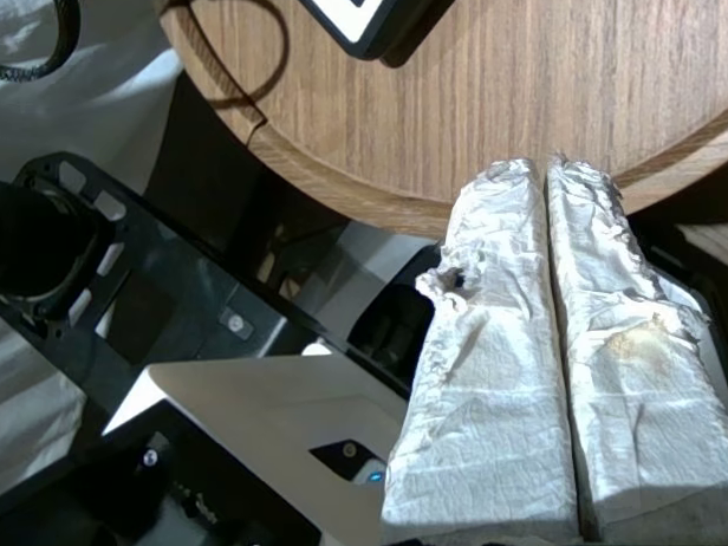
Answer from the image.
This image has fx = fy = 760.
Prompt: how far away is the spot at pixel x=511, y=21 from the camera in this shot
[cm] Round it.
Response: 33

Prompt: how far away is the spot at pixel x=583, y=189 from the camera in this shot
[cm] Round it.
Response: 11

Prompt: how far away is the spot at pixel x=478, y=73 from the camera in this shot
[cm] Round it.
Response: 34

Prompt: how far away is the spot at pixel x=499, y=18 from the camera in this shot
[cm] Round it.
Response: 33

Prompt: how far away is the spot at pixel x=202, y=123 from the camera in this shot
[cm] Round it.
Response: 88

